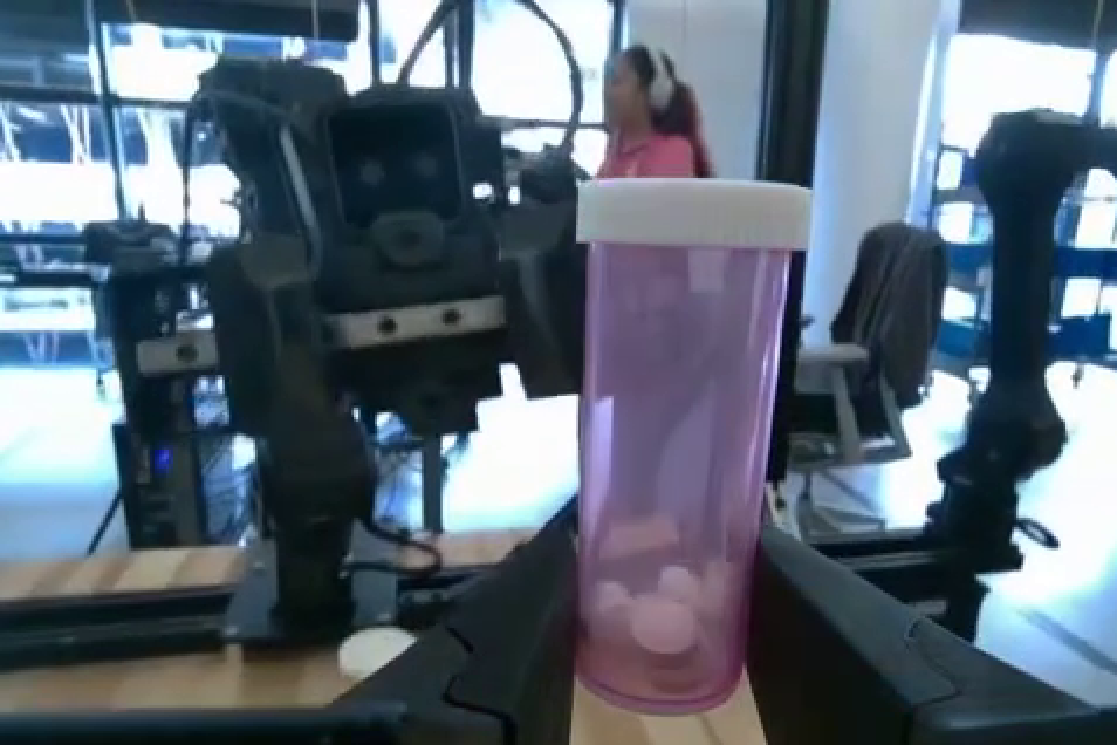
the pink medicine bottle overall length: 2.6in
the pink medicine bottle width, estimated: 0.9in
